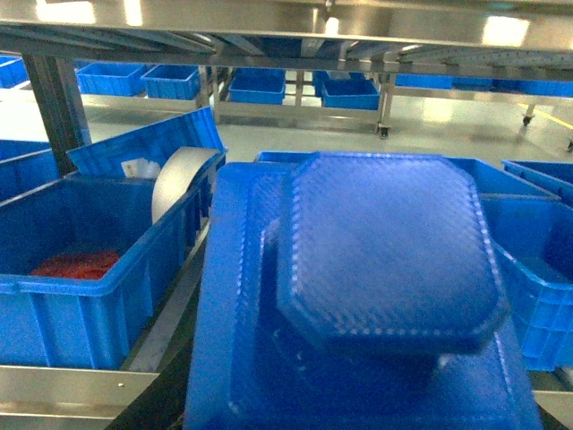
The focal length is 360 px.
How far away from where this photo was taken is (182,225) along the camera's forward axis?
78.7 cm

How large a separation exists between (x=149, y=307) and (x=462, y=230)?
64.3 centimetres

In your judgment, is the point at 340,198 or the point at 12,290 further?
the point at 12,290

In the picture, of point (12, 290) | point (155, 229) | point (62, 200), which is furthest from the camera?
point (62, 200)

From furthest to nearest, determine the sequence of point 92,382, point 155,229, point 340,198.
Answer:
point 155,229 > point 92,382 > point 340,198

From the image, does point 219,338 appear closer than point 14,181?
Yes

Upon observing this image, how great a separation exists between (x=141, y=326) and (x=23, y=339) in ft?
0.52

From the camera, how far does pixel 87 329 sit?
485mm

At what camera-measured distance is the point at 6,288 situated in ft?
1.46

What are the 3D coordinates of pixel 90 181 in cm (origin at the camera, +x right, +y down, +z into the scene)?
(-50.0, -10.5, 88.4)

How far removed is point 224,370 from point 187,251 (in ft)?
2.75

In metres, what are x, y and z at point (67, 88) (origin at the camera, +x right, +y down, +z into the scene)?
(-0.629, -0.378, 0.996)

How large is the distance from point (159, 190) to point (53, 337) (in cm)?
45.0

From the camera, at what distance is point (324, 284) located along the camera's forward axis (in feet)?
0.20

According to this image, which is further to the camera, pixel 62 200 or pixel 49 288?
pixel 62 200

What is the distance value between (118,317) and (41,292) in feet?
0.35

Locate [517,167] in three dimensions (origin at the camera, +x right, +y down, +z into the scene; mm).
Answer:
(777, -197, 1254)

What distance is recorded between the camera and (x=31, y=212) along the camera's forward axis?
76.1 cm

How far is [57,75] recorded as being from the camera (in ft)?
3.15

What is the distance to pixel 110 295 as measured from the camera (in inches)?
19.34

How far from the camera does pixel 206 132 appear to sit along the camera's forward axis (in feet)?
3.74

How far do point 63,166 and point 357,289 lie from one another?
4.030 feet

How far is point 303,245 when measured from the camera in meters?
0.06
